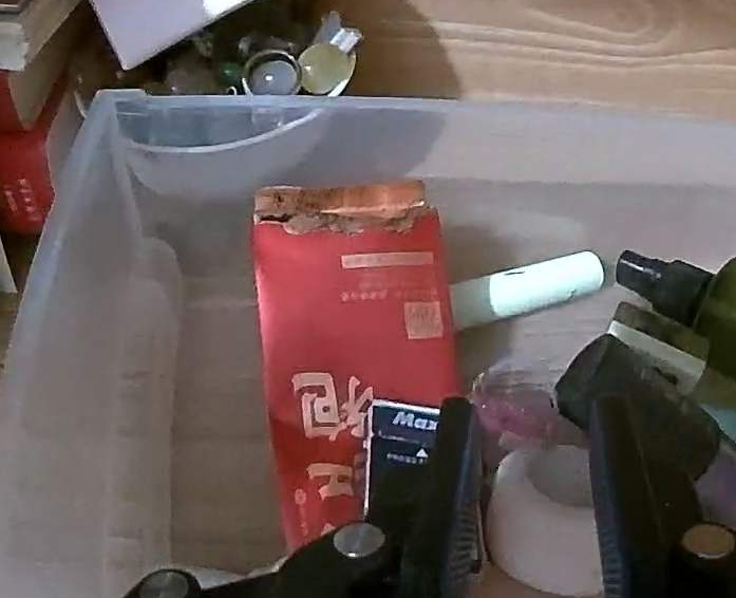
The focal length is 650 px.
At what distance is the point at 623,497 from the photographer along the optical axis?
0.082 m

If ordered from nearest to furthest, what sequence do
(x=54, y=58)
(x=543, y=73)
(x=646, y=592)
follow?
(x=646, y=592) < (x=54, y=58) < (x=543, y=73)

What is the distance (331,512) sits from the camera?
0.538 ft

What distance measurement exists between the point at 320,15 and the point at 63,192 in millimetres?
138

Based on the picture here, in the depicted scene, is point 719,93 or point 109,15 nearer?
point 109,15

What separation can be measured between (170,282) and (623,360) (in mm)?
148

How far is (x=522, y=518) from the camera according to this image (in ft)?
0.487

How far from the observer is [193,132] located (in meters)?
0.184

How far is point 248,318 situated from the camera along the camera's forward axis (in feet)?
0.729

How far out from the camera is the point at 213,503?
0.598 feet

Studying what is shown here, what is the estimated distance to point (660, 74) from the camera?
30.0 centimetres

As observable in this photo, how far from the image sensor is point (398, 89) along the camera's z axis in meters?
0.304

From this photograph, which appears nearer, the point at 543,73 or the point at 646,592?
the point at 646,592

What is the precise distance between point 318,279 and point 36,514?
0.098 metres

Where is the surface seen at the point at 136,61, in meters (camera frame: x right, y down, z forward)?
(-0.083, -0.077, 0.201)

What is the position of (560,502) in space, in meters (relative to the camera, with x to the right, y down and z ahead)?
(0.045, 0.051, 0.149)

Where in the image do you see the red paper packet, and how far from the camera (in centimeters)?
(352, 343), 17.6 centimeters

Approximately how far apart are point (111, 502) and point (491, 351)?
133 millimetres
